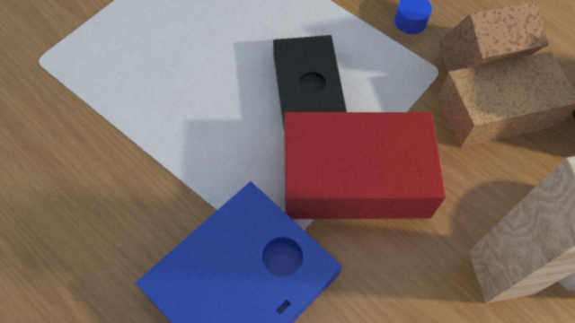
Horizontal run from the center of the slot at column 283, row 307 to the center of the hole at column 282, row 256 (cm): 5
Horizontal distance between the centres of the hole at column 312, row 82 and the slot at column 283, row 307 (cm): 25
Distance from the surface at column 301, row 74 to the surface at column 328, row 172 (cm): 14
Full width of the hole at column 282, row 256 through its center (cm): 4
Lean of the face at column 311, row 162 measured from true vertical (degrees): 90
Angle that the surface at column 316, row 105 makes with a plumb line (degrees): 90
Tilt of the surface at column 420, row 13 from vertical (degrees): 89
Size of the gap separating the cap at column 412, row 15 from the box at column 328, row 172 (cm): 15
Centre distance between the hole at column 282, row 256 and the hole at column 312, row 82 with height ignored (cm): 20
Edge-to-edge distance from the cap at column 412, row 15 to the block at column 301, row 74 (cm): 9
